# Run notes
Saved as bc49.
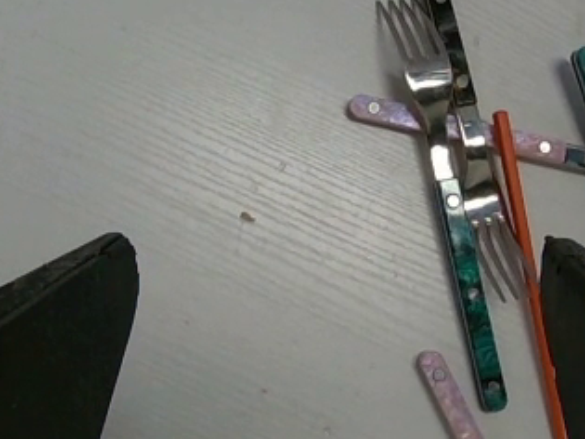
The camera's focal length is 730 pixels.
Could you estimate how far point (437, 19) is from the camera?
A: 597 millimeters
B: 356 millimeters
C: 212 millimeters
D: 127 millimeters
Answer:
B
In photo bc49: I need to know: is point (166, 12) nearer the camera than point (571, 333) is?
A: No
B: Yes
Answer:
A
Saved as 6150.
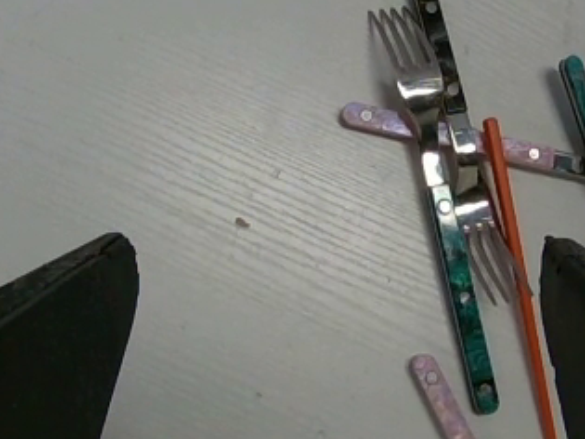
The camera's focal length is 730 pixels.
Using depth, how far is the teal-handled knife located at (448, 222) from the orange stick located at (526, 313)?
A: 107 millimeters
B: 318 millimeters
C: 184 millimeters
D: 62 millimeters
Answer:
D
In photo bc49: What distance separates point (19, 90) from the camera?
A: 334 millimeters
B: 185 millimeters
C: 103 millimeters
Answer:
A
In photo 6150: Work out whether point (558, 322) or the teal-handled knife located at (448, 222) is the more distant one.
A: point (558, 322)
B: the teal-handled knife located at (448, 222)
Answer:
B
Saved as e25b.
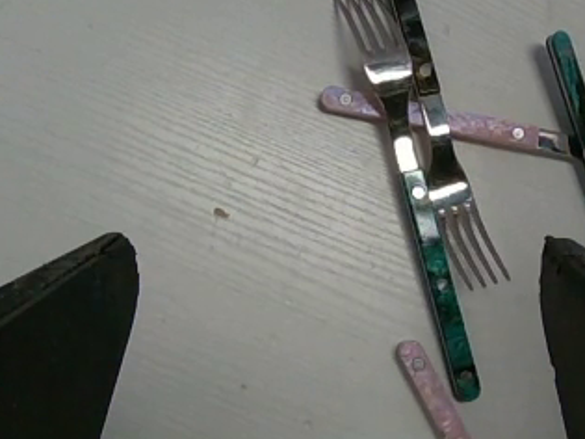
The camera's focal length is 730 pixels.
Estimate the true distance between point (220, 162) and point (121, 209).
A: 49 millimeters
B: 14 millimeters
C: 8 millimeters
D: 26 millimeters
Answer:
A
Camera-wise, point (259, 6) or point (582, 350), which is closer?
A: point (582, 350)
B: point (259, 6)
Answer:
A
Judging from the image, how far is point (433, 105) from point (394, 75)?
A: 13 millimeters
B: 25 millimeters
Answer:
B
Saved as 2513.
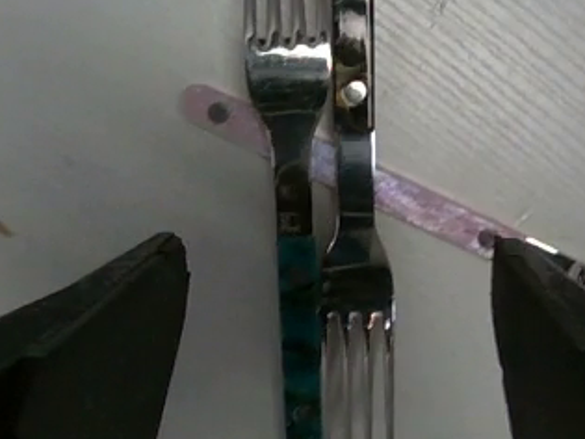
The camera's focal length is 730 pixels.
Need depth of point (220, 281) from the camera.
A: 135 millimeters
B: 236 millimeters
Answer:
B
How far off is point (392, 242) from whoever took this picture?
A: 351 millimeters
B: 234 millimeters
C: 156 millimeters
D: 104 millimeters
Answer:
B
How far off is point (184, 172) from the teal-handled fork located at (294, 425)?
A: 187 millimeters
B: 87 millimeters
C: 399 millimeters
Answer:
B
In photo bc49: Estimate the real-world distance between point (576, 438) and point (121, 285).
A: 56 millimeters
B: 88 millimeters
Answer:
B
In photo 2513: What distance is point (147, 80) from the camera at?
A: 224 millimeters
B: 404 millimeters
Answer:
A
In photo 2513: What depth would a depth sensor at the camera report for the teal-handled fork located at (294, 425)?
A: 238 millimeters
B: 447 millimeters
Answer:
A
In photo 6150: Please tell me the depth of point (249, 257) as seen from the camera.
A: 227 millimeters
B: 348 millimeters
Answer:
B
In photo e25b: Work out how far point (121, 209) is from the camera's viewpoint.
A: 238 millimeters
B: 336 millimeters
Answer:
B
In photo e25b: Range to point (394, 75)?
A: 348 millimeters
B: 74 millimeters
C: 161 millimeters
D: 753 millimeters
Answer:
A
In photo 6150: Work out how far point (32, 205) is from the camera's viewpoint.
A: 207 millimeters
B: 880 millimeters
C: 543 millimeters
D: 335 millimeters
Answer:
D
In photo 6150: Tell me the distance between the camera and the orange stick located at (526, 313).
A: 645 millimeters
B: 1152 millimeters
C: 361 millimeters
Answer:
C
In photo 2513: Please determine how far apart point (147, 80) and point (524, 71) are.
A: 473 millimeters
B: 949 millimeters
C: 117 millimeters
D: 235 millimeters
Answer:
C
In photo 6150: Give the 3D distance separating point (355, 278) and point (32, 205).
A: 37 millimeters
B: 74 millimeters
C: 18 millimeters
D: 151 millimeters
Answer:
D
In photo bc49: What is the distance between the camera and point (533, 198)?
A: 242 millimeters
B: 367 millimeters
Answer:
B
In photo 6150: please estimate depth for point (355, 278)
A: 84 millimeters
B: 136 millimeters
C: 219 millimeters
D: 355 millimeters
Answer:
D
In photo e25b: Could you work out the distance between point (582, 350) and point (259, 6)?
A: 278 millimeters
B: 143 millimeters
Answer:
A
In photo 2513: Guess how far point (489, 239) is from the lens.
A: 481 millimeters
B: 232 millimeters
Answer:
B
